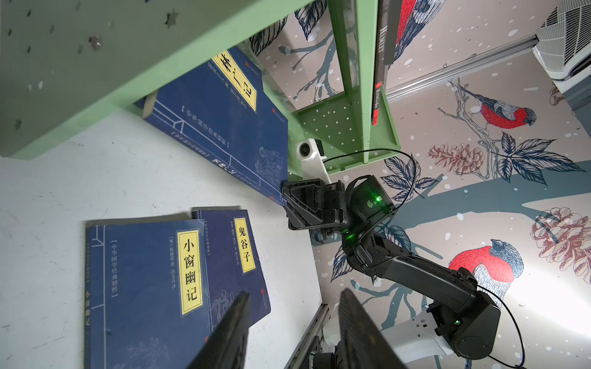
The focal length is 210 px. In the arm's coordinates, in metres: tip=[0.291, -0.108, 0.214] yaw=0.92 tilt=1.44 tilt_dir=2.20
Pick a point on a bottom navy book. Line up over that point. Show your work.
Bottom navy book: at (169, 273)
Going straight down, the gripper lands at: (35, 343)
Error right in the picture ~ 0.073 m
Error up in the picture ~ 0.072 m
Picture right, in the arm's axes = (cos(yaw), sin(yaw)) = (cos(0.92), sin(0.92)) = (0.606, 0.796)
Picture up, in the arm's axes = (-sin(yaw), cos(yaw)) = (-0.796, 0.606)
Move = error right * picture right + error up * picture up = 0.073 * (0.606, 0.796) + 0.072 * (-0.796, 0.606) = (-0.013, 0.102) m
New position = tip + move = (0.291, -0.108) + (-0.013, 0.102) = (0.278, -0.006) m
Distance to move = sqrt((-0.013)**2 + 0.102**2) = 0.103 m
Lined up already (within 0.02 m)? 0.103 >= 0.02, so no
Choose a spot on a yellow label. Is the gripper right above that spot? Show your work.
Yellow label: at (189, 263)
Going straight down, the gripper lands at: (35, 343)
Error right in the picture ~ 0.093 m
Error up in the picture ~ 0.092 m
Picture right, in the arm's axes = (cos(yaw), sin(yaw)) = (cos(0.92), sin(0.92)) = (0.606, 0.796)
Picture up, in the arm's axes = (-sin(yaw), cos(yaw)) = (-0.796, 0.606)
Move = error right * picture right + error up * picture up = 0.093 * (0.606, 0.796) + 0.092 * (-0.796, 0.606) = (-0.017, 0.130) m
New position = tip + move = (0.291, -0.108) + (-0.017, 0.130) = (0.274, 0.022) m
Distance to move = sqrt((-0.017)**2 + 0.130**2) = 0.131 m
Lined up (within 0.02 m)? 0.131 >= 0.02, so no
